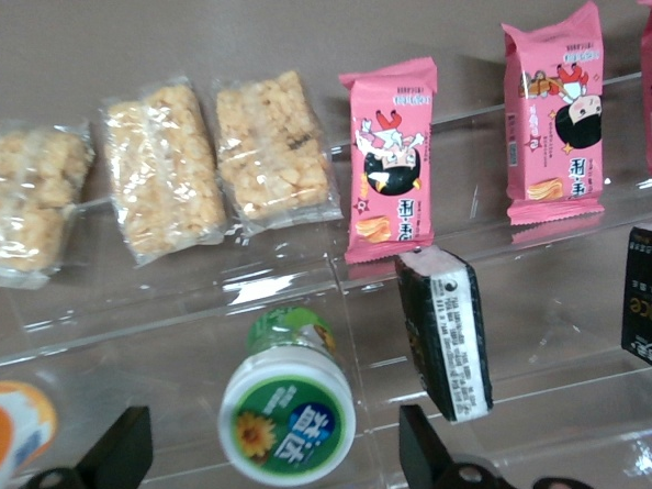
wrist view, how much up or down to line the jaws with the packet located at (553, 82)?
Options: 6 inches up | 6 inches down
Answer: 6 inches up
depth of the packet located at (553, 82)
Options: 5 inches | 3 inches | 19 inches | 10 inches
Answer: 10 inches
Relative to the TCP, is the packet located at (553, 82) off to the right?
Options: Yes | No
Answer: Yes
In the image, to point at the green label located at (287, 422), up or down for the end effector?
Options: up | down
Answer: down
